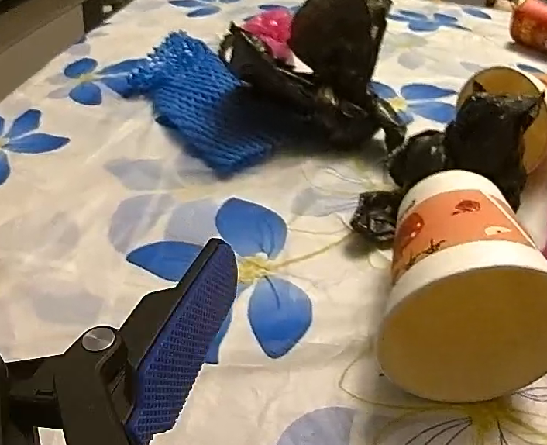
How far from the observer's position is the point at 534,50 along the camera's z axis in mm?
472

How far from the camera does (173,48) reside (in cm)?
38.7

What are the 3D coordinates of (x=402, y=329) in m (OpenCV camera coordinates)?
(0.041, 0.037, 0.152)

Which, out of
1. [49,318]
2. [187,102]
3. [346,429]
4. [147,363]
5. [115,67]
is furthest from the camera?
[115,67]

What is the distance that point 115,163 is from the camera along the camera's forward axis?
0.998 ft

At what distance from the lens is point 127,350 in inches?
3.36

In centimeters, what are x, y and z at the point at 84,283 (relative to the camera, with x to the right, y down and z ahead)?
(-9.8, 3.4, 22.7)

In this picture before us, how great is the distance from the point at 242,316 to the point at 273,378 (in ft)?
0.117

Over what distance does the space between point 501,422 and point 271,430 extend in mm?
89

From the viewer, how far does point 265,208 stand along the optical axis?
0.886 feet

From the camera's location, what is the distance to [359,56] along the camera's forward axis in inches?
11.57

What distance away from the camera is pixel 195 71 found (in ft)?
1.189

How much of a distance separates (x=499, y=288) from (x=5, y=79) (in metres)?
1.499

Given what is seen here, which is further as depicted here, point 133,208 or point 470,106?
point 133,208

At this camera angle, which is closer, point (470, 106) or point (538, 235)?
point (470, 106)

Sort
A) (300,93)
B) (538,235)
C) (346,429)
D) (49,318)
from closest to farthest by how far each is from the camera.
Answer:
1. (346,429)
2. (49,318)
3. (538,235)
4. (300,93)

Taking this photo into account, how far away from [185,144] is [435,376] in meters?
0.225

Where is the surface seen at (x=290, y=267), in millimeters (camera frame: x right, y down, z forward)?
(8, 22, 236)

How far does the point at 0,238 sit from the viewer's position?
9.74 inches

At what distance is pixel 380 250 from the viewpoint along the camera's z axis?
24.2cm

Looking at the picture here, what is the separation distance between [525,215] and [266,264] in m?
0.156

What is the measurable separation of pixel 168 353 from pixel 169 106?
275 mm

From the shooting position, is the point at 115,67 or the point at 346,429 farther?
the point at 115,67
